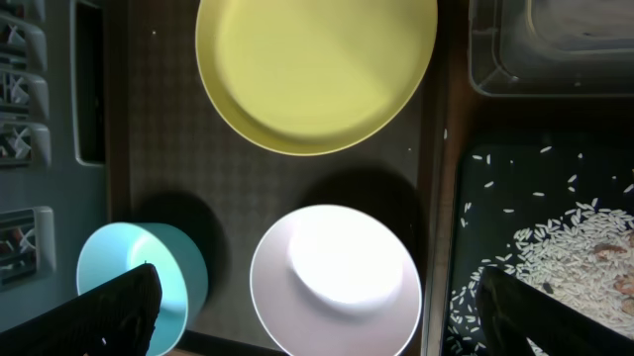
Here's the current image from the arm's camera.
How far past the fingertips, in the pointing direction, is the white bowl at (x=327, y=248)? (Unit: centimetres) The white bowl at (x=327, y=248): 14.3 cm.
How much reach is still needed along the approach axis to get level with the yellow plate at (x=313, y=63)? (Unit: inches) That'd be 7.7 in.
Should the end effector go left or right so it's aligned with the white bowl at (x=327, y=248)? Right!
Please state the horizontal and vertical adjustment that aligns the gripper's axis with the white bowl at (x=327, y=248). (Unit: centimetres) Go 1.0 cm to the right and 9.2 cm down.
